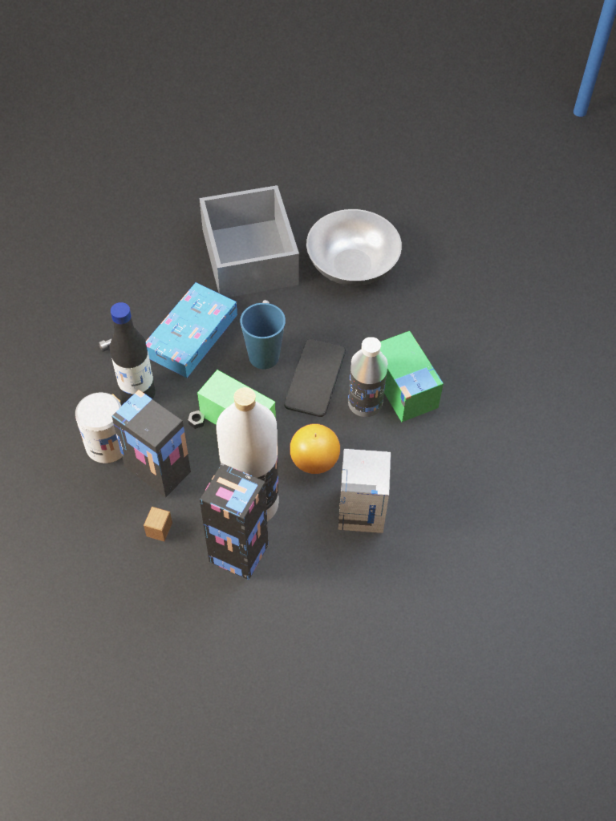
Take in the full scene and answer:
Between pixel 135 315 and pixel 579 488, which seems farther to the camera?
pixel 135 315

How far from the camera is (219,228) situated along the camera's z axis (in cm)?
206.8

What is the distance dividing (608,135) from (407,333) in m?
0.747

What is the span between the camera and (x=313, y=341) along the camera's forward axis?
1.919 m

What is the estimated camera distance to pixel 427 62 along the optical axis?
2355mm

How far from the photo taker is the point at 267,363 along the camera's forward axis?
1.877 meters

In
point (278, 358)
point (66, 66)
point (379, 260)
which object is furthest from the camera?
point (66, 66)

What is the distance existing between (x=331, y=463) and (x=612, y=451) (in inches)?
19.07

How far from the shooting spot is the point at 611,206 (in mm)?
2121

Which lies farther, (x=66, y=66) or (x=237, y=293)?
(x=66, y=66)

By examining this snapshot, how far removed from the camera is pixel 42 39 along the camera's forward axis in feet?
7.815

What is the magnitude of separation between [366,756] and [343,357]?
0.704 metres

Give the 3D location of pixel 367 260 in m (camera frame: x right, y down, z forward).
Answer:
(0.114, -0.287, 2.031)

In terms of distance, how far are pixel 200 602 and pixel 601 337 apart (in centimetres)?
87.5

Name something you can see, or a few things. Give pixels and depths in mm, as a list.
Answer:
- bowl [354,247]: 2048 mm
- box [364,491]: 1612 mm

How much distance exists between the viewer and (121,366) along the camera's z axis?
68.89 inches

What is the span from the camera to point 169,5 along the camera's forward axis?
245.4cm

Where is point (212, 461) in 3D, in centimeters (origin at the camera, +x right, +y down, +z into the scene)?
(-16.0, 8.6, 178.8)
